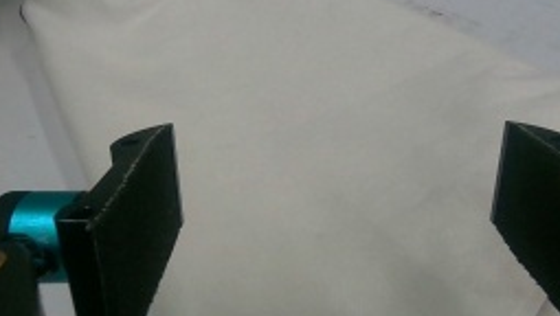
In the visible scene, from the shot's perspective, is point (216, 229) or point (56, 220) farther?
point (216, 229)

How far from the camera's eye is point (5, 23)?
380 mm

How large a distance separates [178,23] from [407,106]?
0.547 feet

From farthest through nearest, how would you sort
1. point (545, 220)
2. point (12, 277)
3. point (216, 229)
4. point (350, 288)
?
point (216, 229)
point (350, 288)
point (545, 220)
point (12, 277)

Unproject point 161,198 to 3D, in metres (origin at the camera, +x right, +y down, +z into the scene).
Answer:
(-0.024, 0.008, 0.096)

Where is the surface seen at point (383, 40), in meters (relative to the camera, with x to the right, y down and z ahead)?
(0.053, -0.061, 0.246)

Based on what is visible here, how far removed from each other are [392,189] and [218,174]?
7.2cm

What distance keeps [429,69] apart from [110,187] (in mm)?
180

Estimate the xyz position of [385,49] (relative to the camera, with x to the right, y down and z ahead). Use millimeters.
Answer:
(53, -55, 240)

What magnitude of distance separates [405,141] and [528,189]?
0.330ft

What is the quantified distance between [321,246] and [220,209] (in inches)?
1.77

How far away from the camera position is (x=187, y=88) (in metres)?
0.253

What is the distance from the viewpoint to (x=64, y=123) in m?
0.258

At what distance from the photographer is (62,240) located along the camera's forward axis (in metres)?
0.069

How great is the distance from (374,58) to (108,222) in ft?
0.620

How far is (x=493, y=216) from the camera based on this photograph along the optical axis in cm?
11.4

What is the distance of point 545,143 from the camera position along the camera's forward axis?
8.7 cm

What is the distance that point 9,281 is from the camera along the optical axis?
0.061 metres

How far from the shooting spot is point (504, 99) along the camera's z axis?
0.653ft

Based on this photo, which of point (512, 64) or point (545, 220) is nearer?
point (545, 220)

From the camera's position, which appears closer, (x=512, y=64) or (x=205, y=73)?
(x=512, y=64)

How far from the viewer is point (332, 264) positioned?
0.524ft

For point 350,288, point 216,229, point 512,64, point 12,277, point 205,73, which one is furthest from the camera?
point 205,73
